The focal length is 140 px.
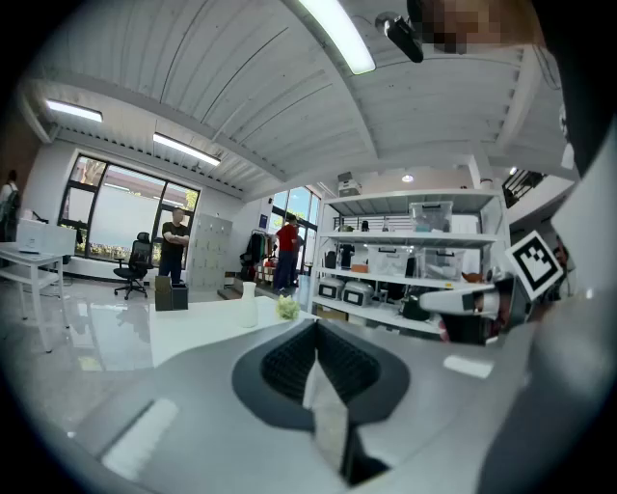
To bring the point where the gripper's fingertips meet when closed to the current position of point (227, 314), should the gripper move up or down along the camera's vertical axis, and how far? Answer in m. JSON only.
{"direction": "down", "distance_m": 0.314}

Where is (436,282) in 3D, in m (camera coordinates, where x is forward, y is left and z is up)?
(1.001, -1.055, -0.298)

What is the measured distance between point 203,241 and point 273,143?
2.62 m

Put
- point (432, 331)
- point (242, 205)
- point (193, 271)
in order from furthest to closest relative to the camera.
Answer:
point (242, 205), point (193, 271), point (432, 331)

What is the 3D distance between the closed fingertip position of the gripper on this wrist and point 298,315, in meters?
0.80

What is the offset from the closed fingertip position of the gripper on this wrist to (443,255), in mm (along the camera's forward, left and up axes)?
(975, -1222, -21)

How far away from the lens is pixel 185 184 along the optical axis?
2.85 metres

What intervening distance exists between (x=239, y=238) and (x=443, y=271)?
4.51 meters

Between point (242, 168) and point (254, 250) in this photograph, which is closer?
point (242, 168)

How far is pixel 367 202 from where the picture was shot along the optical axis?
5.284 feet

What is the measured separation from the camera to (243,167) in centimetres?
273.7

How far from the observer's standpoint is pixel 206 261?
301.0 centimetres

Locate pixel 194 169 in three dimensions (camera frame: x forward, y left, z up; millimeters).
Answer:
(2710, 2863, 1896)

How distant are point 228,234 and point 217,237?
12.17 inches

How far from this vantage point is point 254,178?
3207mm

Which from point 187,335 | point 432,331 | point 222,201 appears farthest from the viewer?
point 222,201

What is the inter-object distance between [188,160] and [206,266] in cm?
247.3

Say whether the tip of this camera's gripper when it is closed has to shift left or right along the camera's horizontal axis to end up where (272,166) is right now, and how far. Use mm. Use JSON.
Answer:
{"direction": "left", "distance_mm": 808}

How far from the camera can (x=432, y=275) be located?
1.14 metres

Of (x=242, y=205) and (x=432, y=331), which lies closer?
(x=432, y=331)

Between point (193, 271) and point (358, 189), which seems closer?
point (358, 189)

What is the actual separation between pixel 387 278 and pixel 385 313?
37.7 cm

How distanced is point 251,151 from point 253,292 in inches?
103.37

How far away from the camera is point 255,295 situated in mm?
2924

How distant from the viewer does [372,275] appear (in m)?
1.31

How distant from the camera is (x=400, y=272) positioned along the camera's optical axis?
4.081 feet

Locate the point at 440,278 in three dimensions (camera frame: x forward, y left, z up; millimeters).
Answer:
(1099, -1207, -294)
